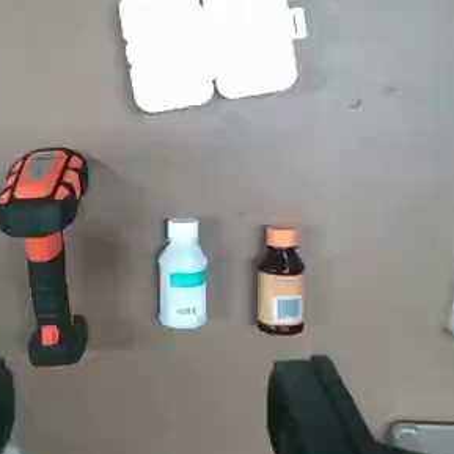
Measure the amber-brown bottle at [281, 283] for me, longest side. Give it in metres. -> about 0.099 m
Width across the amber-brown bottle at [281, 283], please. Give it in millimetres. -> about 45 mm
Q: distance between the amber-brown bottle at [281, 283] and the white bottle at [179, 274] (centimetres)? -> about 9.4 cm
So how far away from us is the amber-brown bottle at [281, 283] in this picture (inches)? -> about 21.9 in
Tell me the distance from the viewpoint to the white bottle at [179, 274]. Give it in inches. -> about 22.0 in
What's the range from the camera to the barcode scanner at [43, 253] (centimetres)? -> about 50.5 cm
